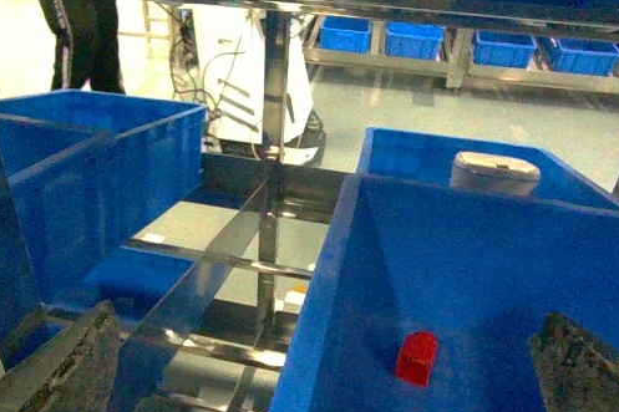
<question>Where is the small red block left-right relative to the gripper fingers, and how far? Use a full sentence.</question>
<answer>Compared with the fingertips, the small red block sits off to the side by 0.123 meters right.</answer>
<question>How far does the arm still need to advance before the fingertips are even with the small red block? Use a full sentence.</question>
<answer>The small red block lies ahead of the gripper tips, along the gripper axis, by 0.280 meters.</answer>
